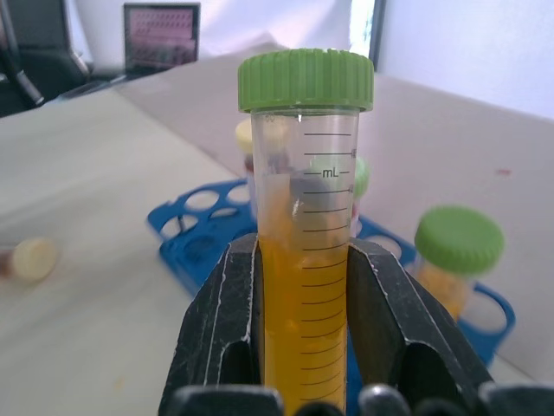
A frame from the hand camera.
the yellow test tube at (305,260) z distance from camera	85mm
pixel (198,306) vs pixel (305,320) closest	pixel (198,306)
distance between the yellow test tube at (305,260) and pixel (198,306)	30mm
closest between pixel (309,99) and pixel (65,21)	pixel (309,99)
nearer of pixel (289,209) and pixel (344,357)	pixel (289,209)
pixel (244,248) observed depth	87mm
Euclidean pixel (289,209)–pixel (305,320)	30mm
